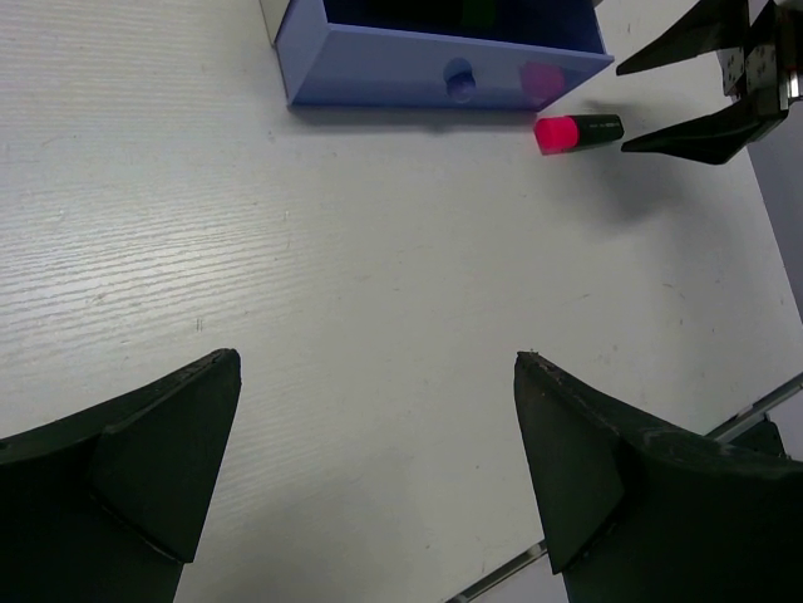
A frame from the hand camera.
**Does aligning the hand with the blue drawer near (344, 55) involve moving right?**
no

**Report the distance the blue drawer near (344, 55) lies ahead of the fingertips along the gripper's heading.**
~19.4 centimetres

